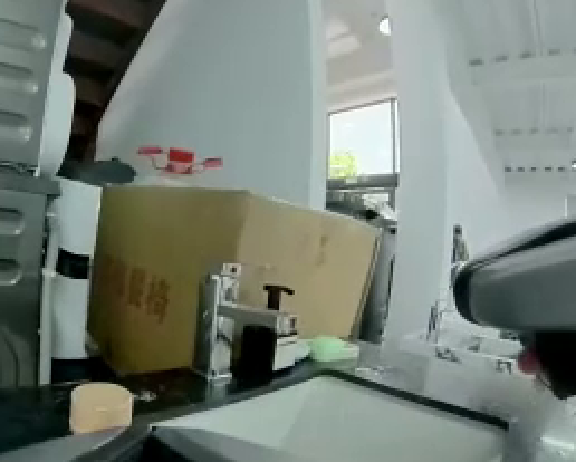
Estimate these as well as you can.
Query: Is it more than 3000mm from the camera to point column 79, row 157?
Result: nope
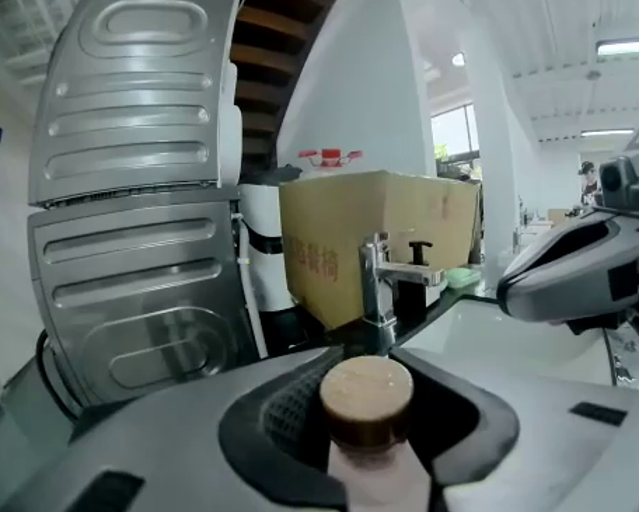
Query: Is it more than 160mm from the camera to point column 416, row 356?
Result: nope
